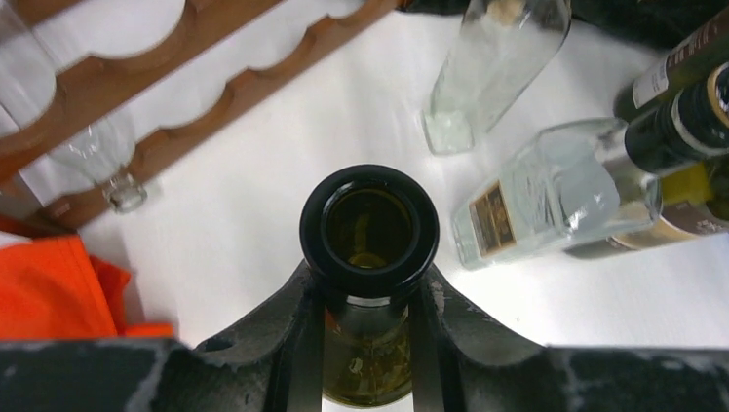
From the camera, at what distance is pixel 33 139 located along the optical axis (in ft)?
0.894

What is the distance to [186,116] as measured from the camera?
0.419m

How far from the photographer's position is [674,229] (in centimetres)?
27.5

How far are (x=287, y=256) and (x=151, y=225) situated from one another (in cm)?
12.9

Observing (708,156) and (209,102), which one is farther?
(209,102)

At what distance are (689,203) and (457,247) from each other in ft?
0.635

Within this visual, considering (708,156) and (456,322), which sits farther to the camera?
(708,156)

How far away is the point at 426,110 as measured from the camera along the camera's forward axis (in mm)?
442

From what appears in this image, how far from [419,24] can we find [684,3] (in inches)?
10.13

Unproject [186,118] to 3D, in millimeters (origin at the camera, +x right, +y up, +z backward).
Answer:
(-176, 87, -419)

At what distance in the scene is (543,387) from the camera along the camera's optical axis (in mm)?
35

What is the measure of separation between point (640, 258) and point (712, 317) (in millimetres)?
89

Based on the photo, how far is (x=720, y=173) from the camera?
23.6 centimetres

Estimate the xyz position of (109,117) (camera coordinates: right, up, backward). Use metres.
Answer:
(-0.231, 0.081, -0.385)

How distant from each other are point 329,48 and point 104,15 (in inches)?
9.30

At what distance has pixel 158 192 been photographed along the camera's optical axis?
401 millimetres

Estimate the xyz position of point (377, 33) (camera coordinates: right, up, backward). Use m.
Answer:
(0.015, 0.190, -0.462)

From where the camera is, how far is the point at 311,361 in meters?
0.080

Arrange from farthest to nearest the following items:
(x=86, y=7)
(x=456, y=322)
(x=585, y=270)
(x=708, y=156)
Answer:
1. (x=86, y=7)
2. (x=585, y=270)
3. (x=708, y=156)
4. (x=456, y=322)

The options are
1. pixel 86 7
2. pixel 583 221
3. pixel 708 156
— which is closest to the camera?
pixel 708 156

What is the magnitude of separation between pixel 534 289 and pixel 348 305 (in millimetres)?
352

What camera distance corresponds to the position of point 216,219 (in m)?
0.399

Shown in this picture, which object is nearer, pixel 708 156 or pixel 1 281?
pixel 708 156
